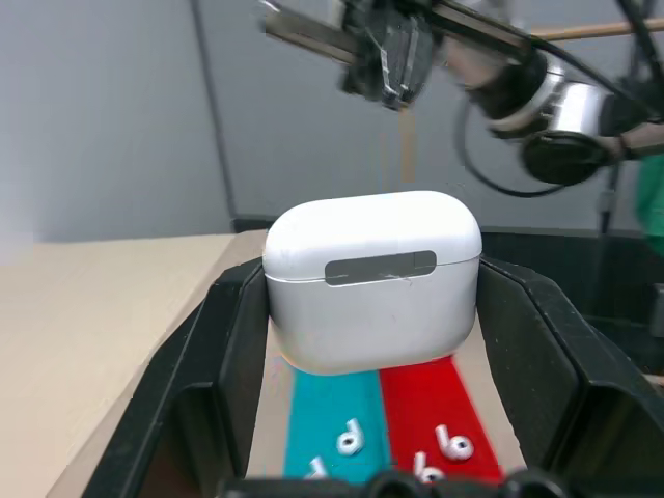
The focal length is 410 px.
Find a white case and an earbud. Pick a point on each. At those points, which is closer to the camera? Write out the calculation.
White case: pixel (339, 324), depth ≈ 9.1 cm
Earbud: pixel (458, 448), depth ≈ 27.5 cm
Compare the depths: 9.1 < 27.5
Answer: white case
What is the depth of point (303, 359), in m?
0.10
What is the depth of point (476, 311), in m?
0.10
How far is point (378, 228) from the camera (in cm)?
8.7
